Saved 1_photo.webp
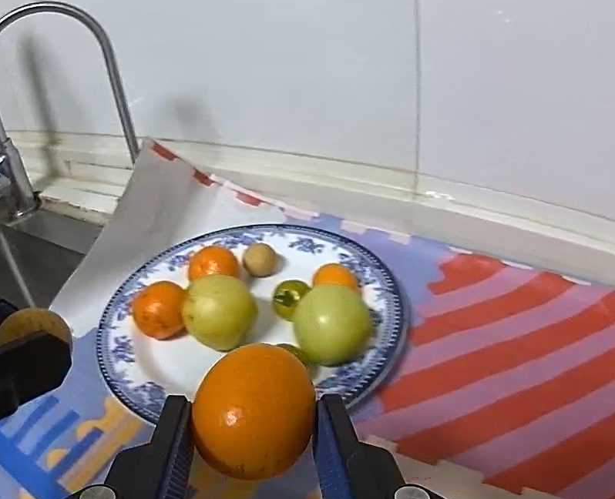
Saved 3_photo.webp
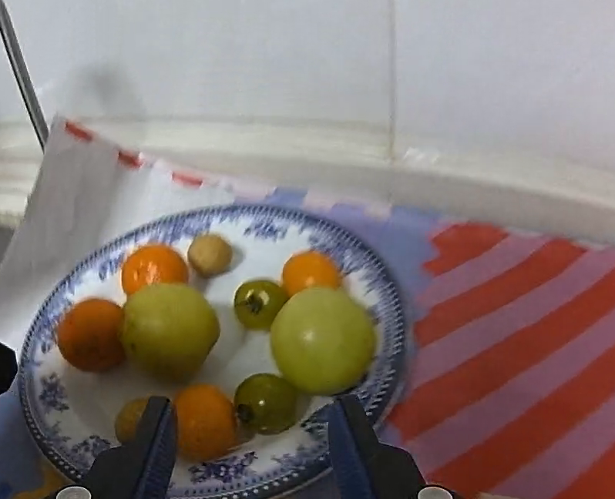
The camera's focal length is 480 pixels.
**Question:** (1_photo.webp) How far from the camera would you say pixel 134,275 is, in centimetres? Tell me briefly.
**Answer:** 37 centimetres, roughly.

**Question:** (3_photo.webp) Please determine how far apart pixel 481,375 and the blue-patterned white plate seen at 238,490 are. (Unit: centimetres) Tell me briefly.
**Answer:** About 13 centimetres apart.

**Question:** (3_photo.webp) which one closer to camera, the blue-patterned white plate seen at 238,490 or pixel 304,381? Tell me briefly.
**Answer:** That's the blue-patterned white plate seen at 238,490.

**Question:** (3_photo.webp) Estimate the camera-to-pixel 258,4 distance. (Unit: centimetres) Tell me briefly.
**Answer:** Looks like 28 centimetres.

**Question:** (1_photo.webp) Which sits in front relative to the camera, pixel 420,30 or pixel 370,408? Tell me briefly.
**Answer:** Pixel 370,408 is in front.

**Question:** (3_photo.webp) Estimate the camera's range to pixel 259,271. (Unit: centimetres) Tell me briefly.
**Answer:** I'd estimate 29 centimetres.

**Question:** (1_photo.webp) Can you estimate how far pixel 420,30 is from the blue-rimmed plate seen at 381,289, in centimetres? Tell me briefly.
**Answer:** Best guess: 19 centimetres.

